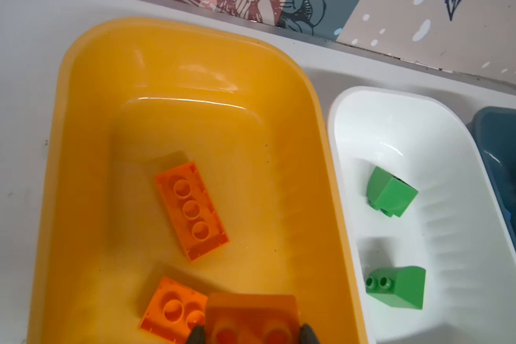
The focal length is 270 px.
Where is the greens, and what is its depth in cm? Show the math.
Pixel: (390, 191)
Edges: (377, 210), (397, 178)
Apparent size = √((397 - 377)² + (210 - 178)²) = 38 px
Actual size ≈ 3.3 cm
Depth = focal length · actual size / apparent size = 270 · 3.3 / 38 = 23.4 cm
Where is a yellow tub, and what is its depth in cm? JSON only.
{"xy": [54, 199], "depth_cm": 12.3}
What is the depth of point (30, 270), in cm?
16.5
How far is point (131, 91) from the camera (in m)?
0.20
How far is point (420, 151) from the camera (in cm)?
27.9
